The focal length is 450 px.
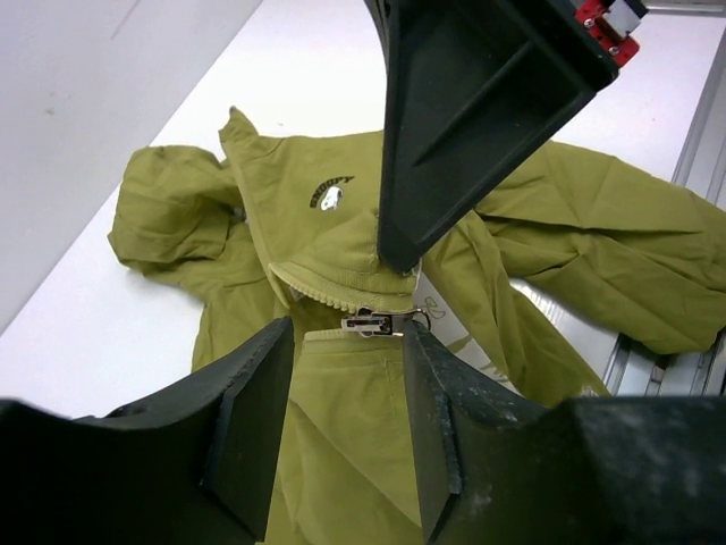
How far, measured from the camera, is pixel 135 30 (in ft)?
2.068

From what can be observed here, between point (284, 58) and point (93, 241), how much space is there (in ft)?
1.312

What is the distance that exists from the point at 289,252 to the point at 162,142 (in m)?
0.360

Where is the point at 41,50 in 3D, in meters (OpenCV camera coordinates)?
(-0.403, -0.275, 0.545)

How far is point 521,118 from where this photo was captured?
14.0 centimetres

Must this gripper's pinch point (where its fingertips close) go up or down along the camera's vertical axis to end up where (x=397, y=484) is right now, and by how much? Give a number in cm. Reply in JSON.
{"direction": "down", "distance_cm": 6.3}

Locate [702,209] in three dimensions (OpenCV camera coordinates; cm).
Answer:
(28.3, -5.3, 37.0)

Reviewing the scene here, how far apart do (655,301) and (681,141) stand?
0.651 feet

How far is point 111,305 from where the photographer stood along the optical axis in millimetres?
570

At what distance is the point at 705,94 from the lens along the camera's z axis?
1.529 feet

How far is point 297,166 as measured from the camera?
1.792ft

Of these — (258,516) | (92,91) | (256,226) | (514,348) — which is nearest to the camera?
(258,516)

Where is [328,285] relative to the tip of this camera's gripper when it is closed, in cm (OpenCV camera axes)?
(-0.7, -1.4, 1.2)

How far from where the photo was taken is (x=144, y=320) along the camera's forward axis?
54.4 cm

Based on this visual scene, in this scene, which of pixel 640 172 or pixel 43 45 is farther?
pixel 43 45

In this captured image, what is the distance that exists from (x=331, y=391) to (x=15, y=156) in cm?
60.8

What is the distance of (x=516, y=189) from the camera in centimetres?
42.8

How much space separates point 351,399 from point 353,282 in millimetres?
48

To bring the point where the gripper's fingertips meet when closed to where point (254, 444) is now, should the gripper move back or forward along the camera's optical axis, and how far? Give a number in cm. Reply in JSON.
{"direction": "back", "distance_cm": 4.7}

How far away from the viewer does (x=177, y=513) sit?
0.214 ft

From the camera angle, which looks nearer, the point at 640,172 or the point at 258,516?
the point at 258,516

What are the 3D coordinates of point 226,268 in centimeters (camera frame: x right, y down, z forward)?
(-16.4, -0.5, 51.8)

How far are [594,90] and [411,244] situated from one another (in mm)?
71

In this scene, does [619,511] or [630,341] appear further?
[630,341]

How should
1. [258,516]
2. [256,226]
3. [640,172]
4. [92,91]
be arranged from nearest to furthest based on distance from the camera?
[258,516]
[640,172]
[256,226]
[92,91]

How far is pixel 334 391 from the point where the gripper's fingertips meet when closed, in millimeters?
38

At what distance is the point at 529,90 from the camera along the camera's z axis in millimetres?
137
